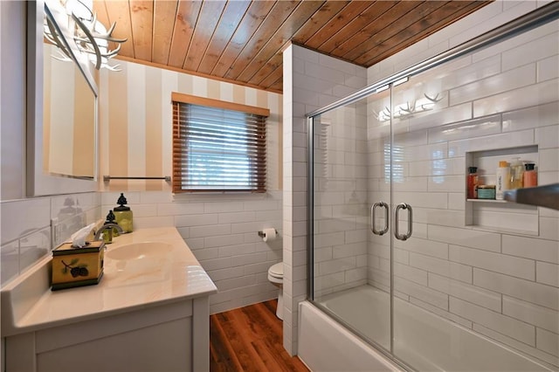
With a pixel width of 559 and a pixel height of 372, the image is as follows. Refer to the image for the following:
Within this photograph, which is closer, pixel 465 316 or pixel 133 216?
pixel 465 316

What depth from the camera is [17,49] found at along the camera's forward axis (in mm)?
750

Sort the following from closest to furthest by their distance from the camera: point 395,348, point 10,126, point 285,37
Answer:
point 10,126 < point 395,348 < point 285,37

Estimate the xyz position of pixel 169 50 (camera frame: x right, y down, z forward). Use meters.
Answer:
(-0.87, -1.08, 1.92)

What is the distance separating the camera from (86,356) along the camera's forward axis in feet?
2.37

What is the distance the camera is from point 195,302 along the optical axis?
867 millimetres

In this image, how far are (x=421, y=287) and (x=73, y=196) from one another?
7.67ft

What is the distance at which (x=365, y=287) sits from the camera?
2139mm

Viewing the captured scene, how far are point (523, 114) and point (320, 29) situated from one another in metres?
1.32

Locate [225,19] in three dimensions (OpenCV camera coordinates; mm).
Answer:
(-352, -1091, 1577)

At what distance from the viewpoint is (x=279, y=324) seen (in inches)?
84.0

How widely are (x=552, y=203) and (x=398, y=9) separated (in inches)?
67.3

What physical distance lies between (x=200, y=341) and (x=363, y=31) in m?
2.07

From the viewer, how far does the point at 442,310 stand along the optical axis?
171 cm

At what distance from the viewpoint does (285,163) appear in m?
1.91

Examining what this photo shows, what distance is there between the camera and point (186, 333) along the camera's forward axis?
86 cm

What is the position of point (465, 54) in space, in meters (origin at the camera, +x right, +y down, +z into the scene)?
(0.85, -0.60, 1.09)

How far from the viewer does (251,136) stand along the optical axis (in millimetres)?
2471

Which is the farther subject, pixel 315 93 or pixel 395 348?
pixel 315 93

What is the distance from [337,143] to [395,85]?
67 centimetres

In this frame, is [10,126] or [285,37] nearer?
[10,126]

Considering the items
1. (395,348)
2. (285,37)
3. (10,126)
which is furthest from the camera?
(285,37)

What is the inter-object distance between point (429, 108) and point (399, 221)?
873 mm
